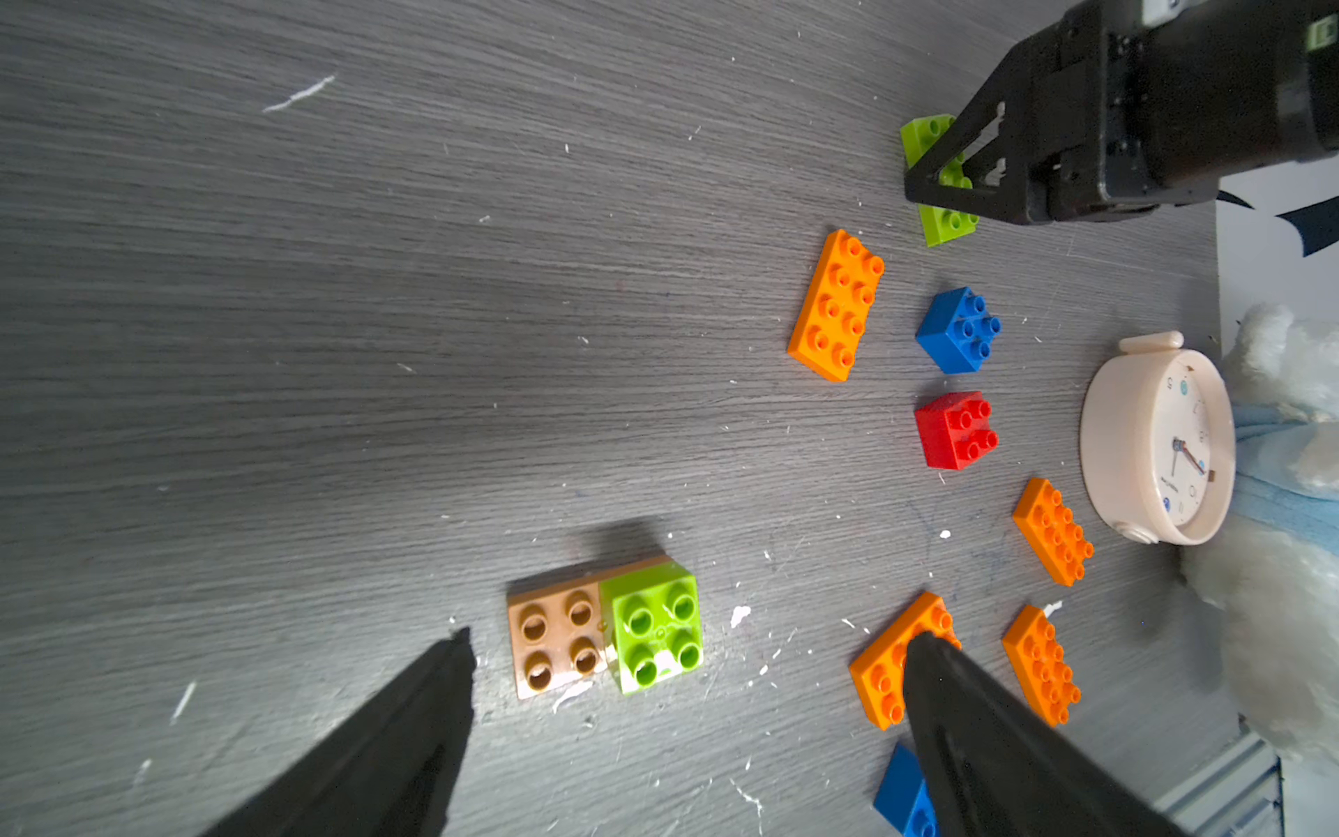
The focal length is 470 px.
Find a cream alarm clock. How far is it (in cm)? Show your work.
Position in the image: (1160, 441)
Opposite edges: (1157, 334), (1157, 542)
Apparent size = 542 - 334 = 208 px
Actual size ~ 13.4 cm
Distance from the camera = focal length * actual size / apparent size = 470 * 13.4 / 208 = 30.3 cm
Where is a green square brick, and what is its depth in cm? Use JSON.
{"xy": [654, 628], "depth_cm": 16.3}
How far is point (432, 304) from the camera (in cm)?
16.3
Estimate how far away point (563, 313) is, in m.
0.182
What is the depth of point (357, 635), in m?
0.151
